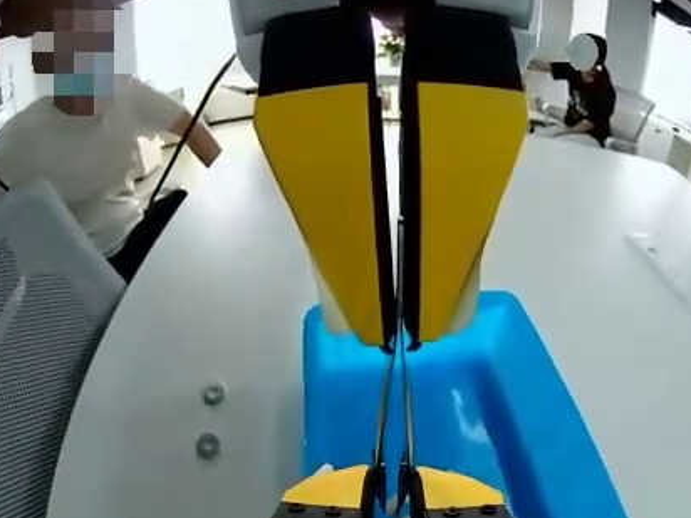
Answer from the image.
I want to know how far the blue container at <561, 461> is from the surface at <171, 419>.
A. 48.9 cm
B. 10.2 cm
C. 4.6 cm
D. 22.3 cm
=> D
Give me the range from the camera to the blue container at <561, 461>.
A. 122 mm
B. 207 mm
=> A
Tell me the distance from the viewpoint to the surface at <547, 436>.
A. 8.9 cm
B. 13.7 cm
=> B
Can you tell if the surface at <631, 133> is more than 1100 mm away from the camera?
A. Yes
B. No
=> A
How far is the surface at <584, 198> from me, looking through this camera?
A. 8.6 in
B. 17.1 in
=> B
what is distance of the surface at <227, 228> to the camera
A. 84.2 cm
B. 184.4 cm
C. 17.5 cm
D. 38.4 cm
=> D
